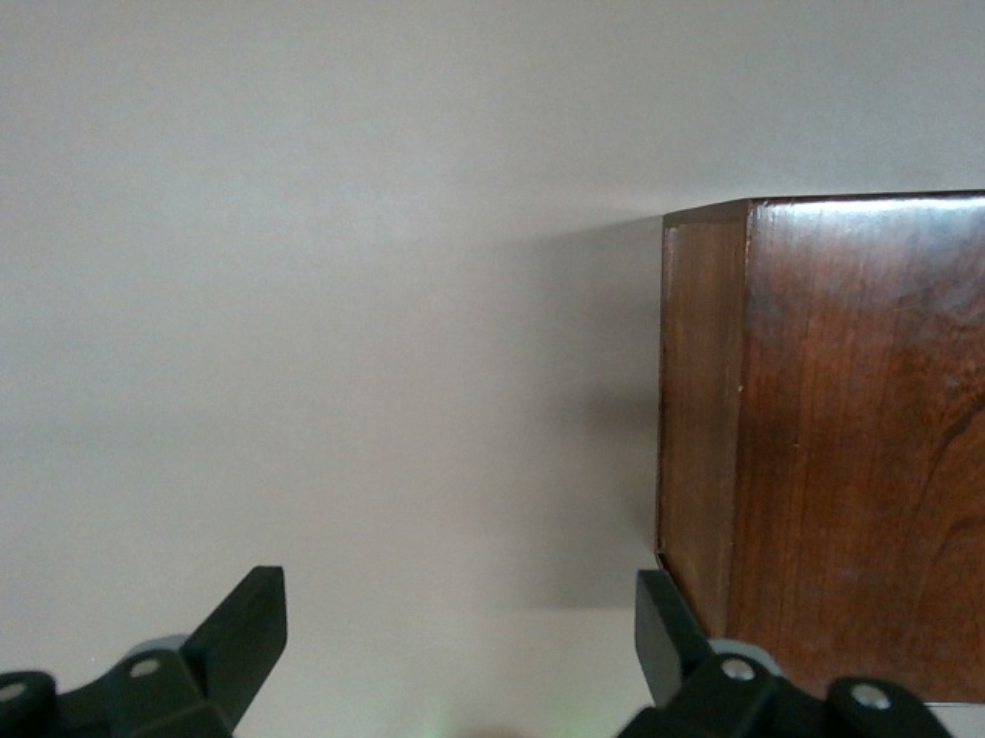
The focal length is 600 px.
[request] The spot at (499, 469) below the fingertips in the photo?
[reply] no
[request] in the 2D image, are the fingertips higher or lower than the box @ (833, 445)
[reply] lower
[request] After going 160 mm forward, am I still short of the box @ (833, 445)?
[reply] yes
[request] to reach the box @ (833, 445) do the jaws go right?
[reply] yes
